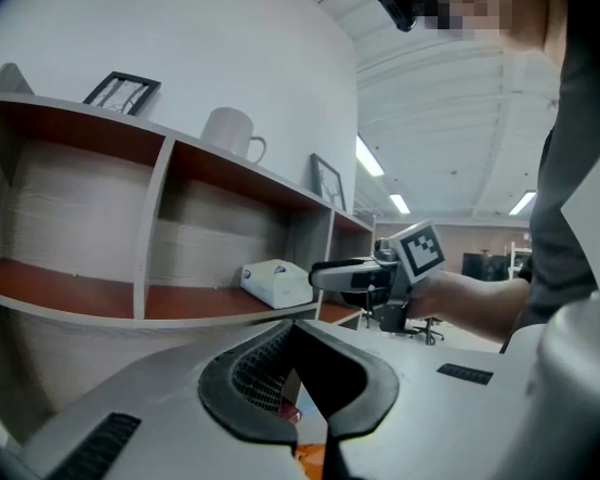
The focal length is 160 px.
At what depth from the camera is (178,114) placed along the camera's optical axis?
8.61 inches

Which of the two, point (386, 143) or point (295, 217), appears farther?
point (386, 143)

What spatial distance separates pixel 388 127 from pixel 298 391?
2.60 meters

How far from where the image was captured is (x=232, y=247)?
32.8 cm

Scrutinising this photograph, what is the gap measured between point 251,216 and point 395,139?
2.54m

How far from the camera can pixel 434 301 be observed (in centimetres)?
18.8

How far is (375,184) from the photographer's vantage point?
338.2cm

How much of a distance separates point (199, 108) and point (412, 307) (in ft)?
1.70

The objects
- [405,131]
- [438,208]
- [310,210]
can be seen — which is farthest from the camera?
[438,208]

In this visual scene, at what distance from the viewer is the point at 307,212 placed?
15.47 inches

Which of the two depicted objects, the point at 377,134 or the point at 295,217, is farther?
the point at 377,134

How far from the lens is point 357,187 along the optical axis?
3729mm

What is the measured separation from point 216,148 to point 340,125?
25.23 inches

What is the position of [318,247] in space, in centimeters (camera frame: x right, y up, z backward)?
(4.2, -1.7, -35.5)

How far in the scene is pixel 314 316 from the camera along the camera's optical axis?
32.9cm

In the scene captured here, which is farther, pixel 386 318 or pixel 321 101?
pixel 321 101

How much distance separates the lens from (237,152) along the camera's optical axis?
225mm

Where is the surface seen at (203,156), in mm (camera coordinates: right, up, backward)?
(-122, 108, -176)

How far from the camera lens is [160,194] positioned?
0.18 m

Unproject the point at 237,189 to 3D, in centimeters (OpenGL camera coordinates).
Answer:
(-12.1, 10.0, -29.8)

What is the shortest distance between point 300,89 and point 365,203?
4.29 m

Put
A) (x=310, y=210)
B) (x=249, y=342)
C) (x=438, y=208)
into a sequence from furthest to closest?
(x=438, y=208)
(x=310, y=210)
(x=249, y=342)

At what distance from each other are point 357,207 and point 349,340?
4.96 m
